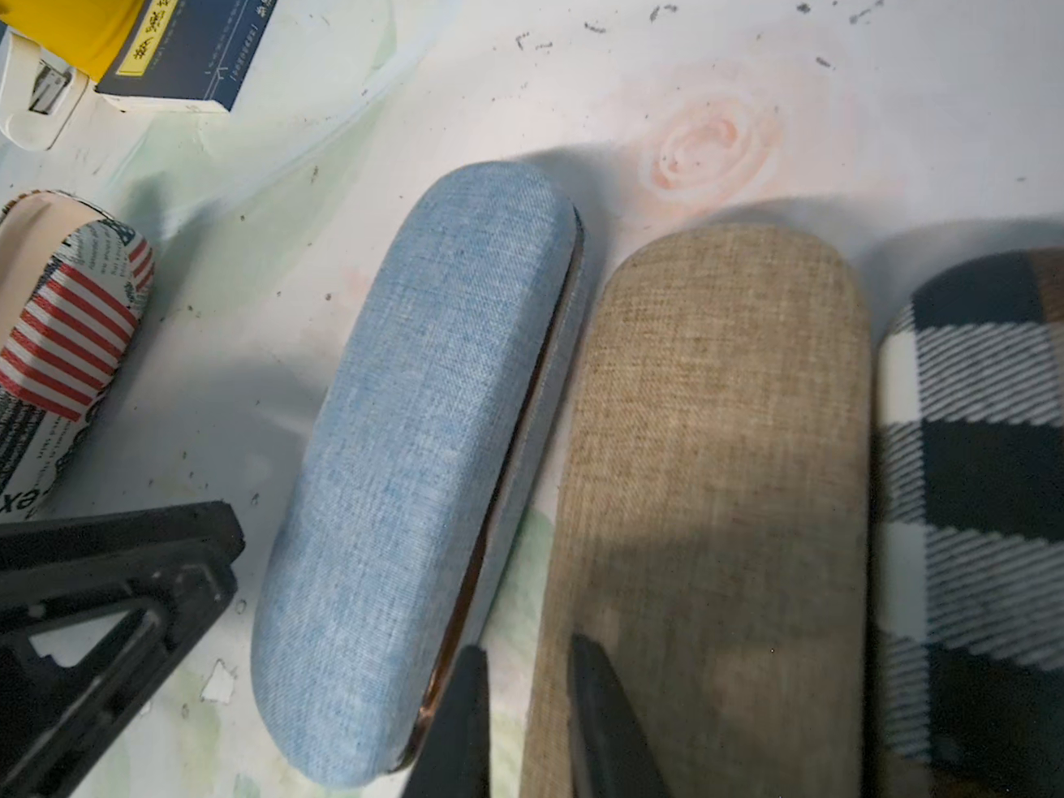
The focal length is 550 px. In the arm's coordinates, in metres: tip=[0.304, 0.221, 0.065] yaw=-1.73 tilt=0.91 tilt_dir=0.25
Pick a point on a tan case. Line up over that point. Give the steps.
Tan case: pixel (710, 440)
Going straight down, the gripper lands at: (563, 648)
Gap right in the image ≈ 0.033 m
Gap up in the image ≈ 0.037 m
Image right, in the arm's axes = (cos(yaw), sin(yaw)) = (cos(-1.73), sin(-1.73)) = (-0.159, -0.987)
Image up, in the arm's axes = (-sin(yaw), cos(yaw)) = (0.987, -0.159)
Move = gap right × image right + gap up × image up = 0.033 × (-0.159, -0.987) + 0.037 × (0.987, -0.159) = (0.031, -0.038) m
Target = tip + move = (0.304, 0.221) + (0.031, -0.038) = (0.335, 0.183) m
Length of the move = √(0.031² + (-0.038)²) = 0.049 m
Lined up before moving (within 0.02 m)? 0.049 ≥ 0.02, so no
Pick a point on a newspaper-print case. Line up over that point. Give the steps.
Newspaper-print case: pixel (19, 355)
Going straight down, the gripper lands at: (563, 648)
Gap right in the image ≈ -0.227 m
Gap up in the image ≈ 0.086 m
Image right, in the arm's axes = (cos(yaw), sin(yaw)) = (cos(-1.73), sin(-1.73)) = (-0.159, -0.987)
Image up, in the arm's axes = (-sin(yaw), cos(yaw)) = (0.987, -0.159)
Move = gap right × image right + gap up × image up = -0.227 × (-0.159, -0.987) + 0.086 × (0.987, -0.159) = (0.121, 0.210) m
Target = tip + move = (0.304, 0.221) + (0.121, 0.210) = (0.425, 0.431) m
Length of the move = √(0.121² + 0.210²) = 0.242 m
Lined up before moving (within 0.02 m)? 0.242 ≥ 0.02, so no
